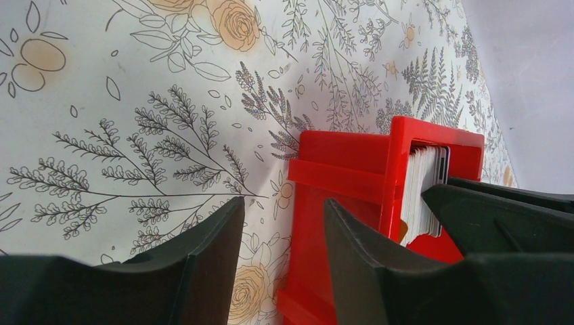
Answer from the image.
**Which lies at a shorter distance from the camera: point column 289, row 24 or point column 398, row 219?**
point column 398, row 219

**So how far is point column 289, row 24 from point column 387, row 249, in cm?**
14.9 cm

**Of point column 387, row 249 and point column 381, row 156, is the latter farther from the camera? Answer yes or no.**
yes

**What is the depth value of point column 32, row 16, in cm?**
10.5 cm

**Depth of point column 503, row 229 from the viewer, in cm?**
14.6 cm

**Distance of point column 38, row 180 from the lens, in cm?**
11.2 cm

